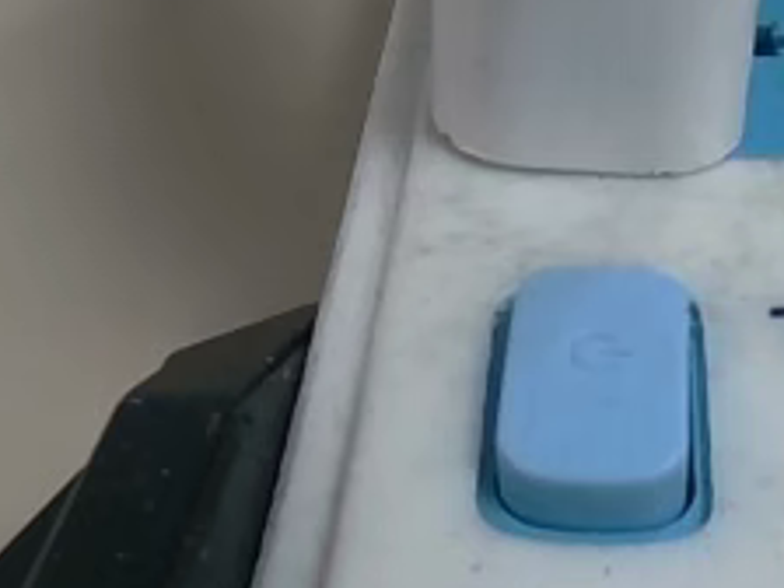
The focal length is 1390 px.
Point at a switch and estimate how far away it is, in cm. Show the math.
Pixel: (593, 418)
Opposite edges: (495, 400), (698, 400)
Apparent span = 698 - 495 = 203 px
Physical span ~ 1.1 cm
Depth = focal length * physical span / apparent span = 1390 * 1.1 / 203 = 7.5 cm
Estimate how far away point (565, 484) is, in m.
0.074
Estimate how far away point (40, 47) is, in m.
0.162
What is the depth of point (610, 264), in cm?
9.1
